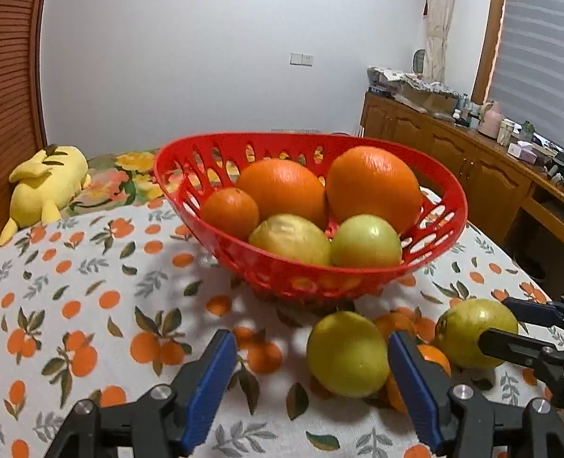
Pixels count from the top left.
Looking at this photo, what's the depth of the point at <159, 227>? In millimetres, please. 301 mm
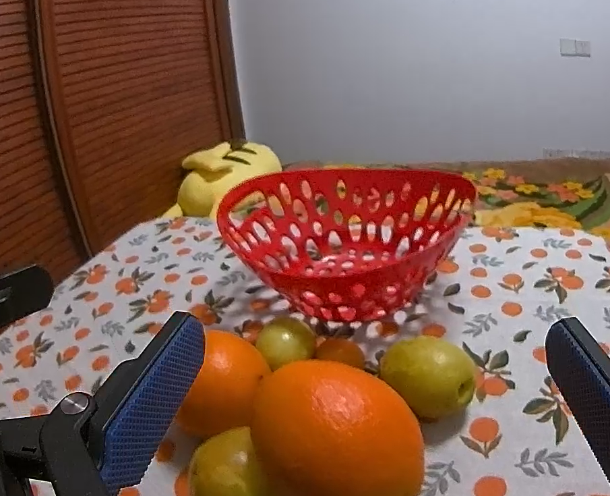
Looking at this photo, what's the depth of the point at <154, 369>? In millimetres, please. 92 mm
